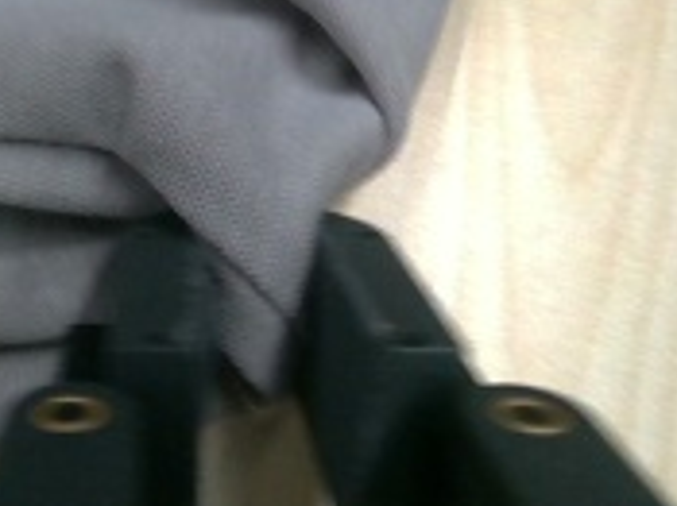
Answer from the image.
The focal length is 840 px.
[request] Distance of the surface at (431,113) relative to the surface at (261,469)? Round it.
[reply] 6 cm.
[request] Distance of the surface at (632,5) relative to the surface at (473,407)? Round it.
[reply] 10 cm.
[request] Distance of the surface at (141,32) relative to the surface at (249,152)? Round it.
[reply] 2 cm.
